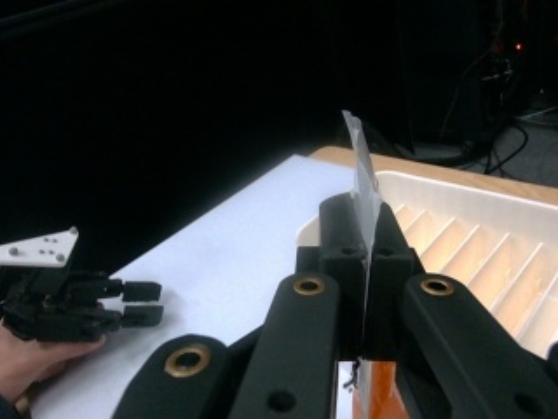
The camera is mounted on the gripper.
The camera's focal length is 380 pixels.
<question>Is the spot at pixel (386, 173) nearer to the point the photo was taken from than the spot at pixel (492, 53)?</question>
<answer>yes</answer>
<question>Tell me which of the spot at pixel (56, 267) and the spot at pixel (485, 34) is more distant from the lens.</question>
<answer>the spot at pixel (485, 34)</answer>
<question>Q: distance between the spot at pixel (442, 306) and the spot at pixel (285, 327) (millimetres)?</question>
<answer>28 mm</answer>
